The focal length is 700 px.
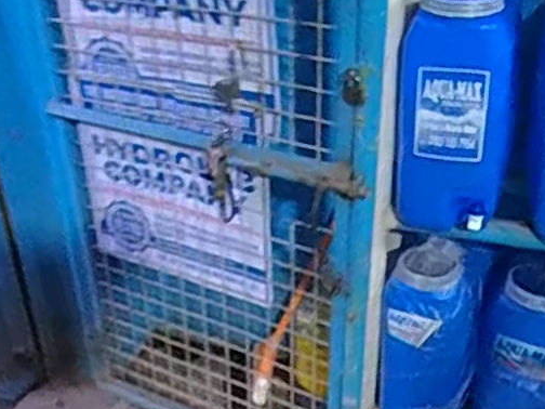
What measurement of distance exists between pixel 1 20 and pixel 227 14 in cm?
62.0

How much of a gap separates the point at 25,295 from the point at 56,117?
26.50 inches

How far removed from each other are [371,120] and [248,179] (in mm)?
300

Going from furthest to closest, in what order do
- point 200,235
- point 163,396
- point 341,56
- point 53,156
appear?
1. point 163,396
2. point 53,156
3. point 200,235
4. point 341,56

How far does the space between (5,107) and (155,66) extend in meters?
0.52

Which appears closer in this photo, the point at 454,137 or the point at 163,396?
the point at 454,137

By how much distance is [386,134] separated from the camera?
125.9cm

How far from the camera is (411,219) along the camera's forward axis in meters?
1.33

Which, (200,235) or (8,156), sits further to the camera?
(8,156)

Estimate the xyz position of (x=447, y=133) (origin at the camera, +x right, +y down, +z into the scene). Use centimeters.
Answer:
(28.9, -11.7, 117.1)

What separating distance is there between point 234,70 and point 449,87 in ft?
1.19

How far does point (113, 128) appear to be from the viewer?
1444mm

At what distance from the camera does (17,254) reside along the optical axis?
186.9 cm

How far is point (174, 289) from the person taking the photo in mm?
1604

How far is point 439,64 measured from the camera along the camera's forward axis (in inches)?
44.28

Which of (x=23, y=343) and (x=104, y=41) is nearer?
(x=104, y=41)

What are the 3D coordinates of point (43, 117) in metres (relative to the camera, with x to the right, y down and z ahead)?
(-0.502, -0.191, 1.516)

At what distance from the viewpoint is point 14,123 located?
164.9cm

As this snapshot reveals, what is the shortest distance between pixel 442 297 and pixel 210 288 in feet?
1.61

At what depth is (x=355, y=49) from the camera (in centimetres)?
107.7

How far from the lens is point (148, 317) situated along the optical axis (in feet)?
5.57

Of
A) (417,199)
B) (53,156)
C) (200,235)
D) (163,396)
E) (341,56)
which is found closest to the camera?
(341,56)

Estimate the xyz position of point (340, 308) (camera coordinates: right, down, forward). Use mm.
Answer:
(129, 200, 1359)
